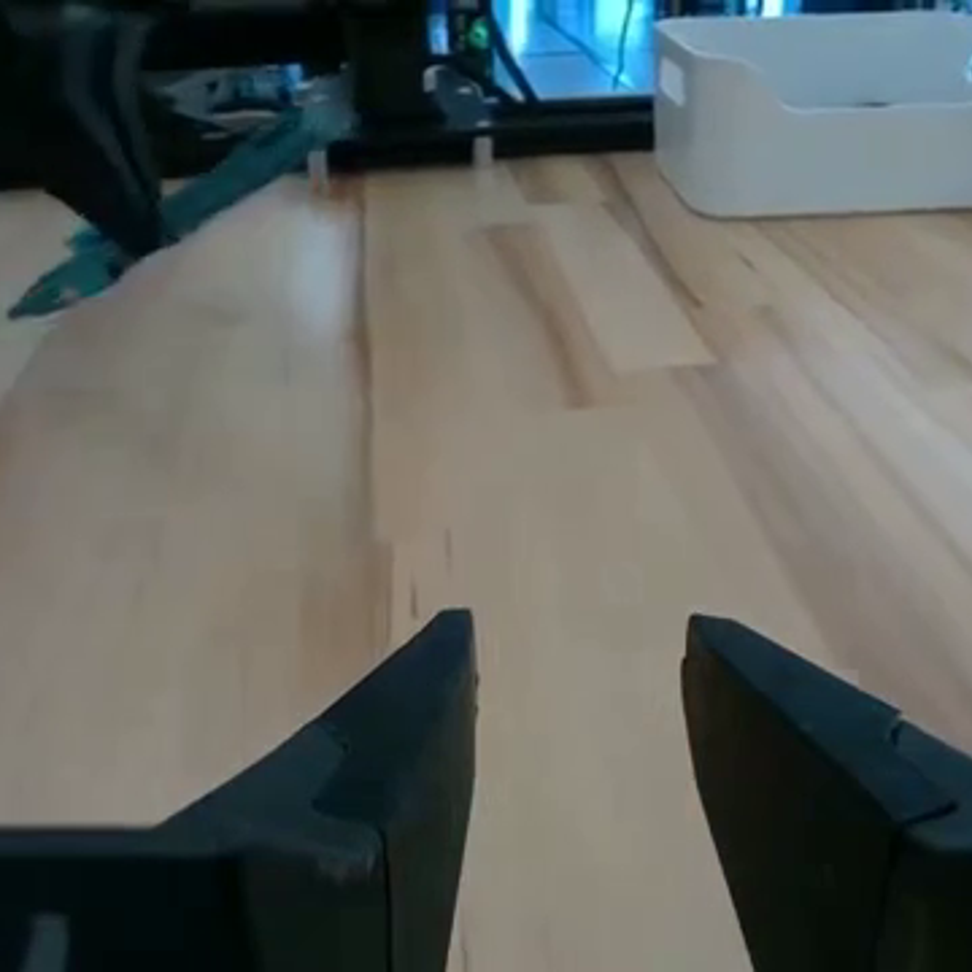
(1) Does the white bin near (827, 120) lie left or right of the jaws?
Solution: Right, I think.
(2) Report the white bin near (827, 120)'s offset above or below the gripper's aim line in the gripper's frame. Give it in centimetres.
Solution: Moving 7.6 cm up aligns it.
